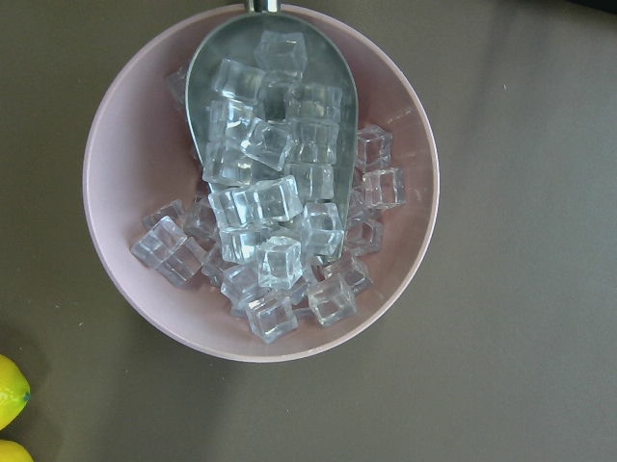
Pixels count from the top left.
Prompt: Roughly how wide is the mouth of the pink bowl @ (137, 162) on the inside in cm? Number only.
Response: 19.2

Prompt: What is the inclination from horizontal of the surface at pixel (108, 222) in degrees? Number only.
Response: 79

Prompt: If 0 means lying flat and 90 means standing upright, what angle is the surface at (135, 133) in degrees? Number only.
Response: 75

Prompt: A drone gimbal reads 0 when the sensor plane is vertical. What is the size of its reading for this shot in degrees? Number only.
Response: 86

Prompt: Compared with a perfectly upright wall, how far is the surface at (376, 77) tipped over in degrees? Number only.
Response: 16

